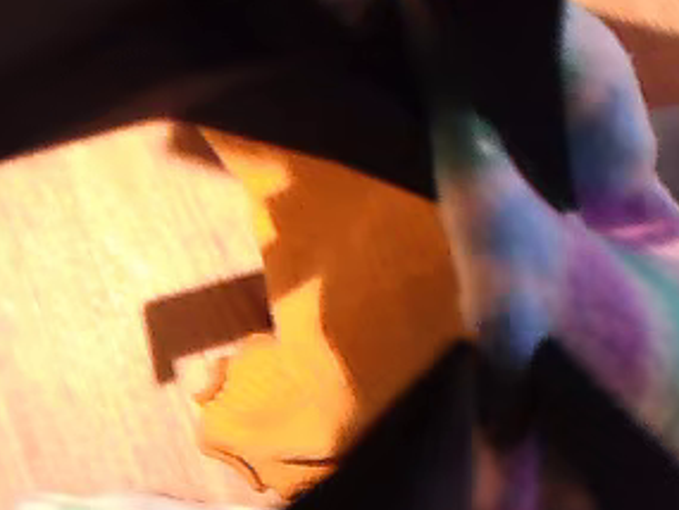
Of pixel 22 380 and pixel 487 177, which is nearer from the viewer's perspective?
pixel 487 177

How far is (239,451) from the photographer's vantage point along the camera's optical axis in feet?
0.868

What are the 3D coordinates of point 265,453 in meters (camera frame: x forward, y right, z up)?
(0.256, -0.016, -0.045)

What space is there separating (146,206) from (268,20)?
0.580ft

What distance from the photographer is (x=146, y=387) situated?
27.9 cm

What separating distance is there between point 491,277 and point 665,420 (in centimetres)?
3.9

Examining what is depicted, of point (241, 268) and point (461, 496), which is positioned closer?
point (461, 496)

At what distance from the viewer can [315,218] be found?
25.4 centimetres

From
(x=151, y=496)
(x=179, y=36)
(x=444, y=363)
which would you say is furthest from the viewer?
(x=151, y=496)

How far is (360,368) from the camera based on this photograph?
0.768 feet

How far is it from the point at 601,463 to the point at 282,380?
6.68 inches

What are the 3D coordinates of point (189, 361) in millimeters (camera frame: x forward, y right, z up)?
(280, -37, -26)

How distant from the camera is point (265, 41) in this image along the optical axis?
113mm

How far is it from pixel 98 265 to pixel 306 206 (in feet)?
0.198

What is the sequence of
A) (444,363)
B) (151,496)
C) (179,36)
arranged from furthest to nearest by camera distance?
(151,496)
(444,363)
(179,36)

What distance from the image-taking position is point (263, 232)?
26.8 cm

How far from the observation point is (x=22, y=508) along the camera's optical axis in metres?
0.276

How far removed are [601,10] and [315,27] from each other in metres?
0.192

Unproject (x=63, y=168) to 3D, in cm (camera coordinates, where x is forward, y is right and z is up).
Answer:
(28.9, -7.0, 2.3)

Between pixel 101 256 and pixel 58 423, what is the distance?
0.135ft

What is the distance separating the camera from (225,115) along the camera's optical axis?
12.0 centimetres

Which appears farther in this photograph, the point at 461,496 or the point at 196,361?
the point at 196,361

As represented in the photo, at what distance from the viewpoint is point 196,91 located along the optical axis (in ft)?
0.342
